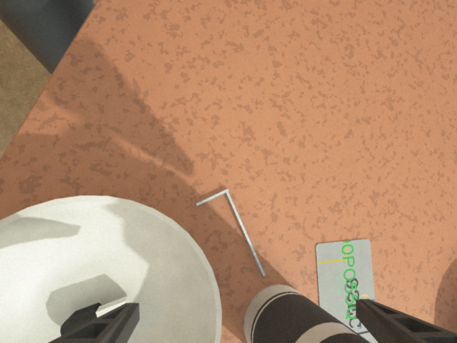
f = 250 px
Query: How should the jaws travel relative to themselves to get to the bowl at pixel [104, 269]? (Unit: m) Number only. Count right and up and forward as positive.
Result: [-0.088, 0.002, 0.042]
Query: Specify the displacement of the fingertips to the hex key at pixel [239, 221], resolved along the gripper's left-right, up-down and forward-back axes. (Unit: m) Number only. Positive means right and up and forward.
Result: [0.000, 0.025, 0.069]
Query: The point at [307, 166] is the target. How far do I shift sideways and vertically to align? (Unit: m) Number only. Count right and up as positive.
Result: [0.058, 0.067]
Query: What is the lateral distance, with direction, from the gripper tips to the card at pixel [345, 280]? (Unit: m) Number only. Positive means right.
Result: 0.089
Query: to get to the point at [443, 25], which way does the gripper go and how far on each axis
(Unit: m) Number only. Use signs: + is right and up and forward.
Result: [0.223, 0.218, 0.154]
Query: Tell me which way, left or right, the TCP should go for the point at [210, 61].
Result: left
